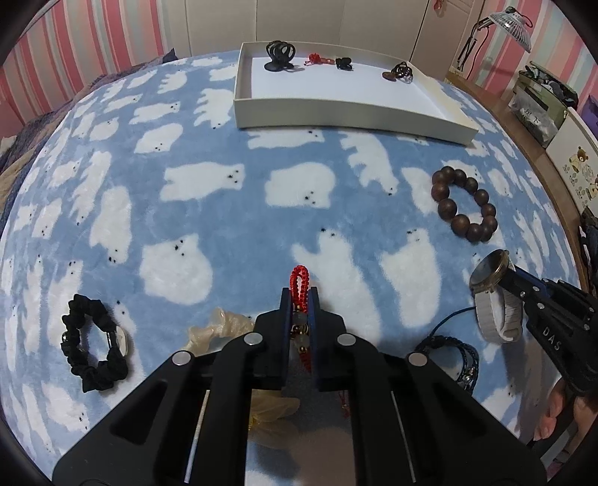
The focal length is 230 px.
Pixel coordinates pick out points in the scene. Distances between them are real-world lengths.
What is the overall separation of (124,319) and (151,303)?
28 mm

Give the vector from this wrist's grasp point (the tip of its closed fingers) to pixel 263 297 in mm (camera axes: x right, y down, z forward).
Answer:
(-22, 2, 12)

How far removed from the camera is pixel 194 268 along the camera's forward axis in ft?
0.478

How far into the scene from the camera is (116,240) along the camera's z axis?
14.6cm

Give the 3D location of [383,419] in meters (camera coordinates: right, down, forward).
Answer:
(0.021, 0.044, 0.041)

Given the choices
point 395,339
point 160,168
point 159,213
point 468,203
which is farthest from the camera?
point 468,203

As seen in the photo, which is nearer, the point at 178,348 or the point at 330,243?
the point at 178,348

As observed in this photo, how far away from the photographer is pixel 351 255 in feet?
0.532

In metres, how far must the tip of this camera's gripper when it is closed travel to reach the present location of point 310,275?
0.025

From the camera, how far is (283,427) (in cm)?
9.9

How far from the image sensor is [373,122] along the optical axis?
0.225m

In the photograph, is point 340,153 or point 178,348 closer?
point 178,348

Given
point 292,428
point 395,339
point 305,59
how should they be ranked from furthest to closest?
point 305,59 > point 395,339 > point 292,428

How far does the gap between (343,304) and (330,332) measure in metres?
0.066

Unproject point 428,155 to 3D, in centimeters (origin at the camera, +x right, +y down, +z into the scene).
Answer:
(15.6, -10.0, 23.3)

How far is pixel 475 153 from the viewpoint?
0.259 metres

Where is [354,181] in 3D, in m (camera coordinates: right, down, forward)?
(0.049, -0.050, 0.195)

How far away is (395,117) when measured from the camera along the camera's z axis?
8.63 inches

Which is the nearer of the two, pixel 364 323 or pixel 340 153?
pixel 364 323

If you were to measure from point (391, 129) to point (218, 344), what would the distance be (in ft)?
0.892

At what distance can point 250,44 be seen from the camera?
28.7 centimetres

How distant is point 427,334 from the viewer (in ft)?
0.454

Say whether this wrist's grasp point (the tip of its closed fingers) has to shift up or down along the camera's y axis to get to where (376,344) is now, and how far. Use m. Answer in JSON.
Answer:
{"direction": "down", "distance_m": 0.034}

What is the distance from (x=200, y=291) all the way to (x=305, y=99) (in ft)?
0.619

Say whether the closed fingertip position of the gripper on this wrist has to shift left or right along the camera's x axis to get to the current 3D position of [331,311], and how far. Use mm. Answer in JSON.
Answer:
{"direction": "right", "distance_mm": 21}

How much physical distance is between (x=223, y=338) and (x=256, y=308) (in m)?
0.031

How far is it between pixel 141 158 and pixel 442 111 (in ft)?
1.455
